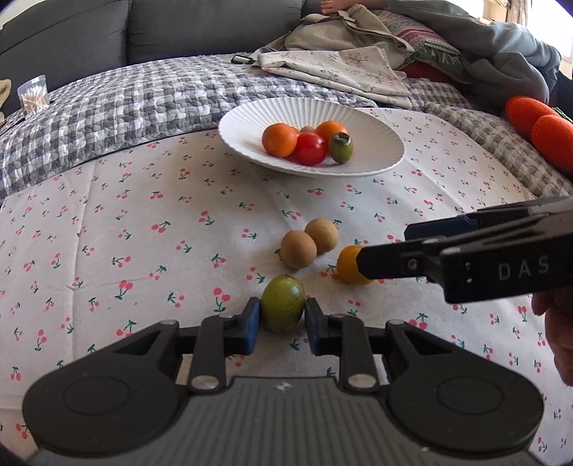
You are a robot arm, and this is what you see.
> the depth at point [222, 176] (mm)? Just the number.
273
> Compute the norm of the vector from point [222, 176] to point [480, 341]. I need it in mm. Just the number.
289
> What's the camera depth reading for point [250, 256] (mm)? Just the number.
205
> I'd like to know which is nearer the camera: point [480, 341] or point [105, 64].
point [480, 341]
